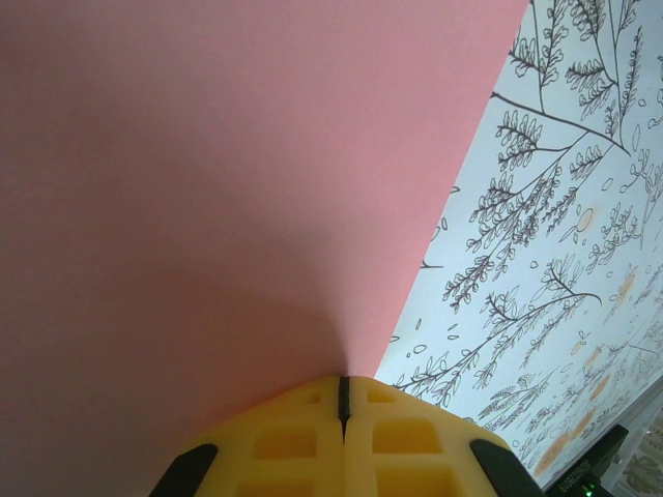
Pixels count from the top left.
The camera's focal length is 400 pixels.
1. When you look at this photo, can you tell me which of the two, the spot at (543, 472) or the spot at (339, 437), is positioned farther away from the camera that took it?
the spot at (543, 472)
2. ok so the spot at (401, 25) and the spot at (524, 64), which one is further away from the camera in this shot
the spot at (524, 64)
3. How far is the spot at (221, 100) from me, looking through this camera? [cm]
5.2 cm
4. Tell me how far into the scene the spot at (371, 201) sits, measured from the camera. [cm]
7.5 cm
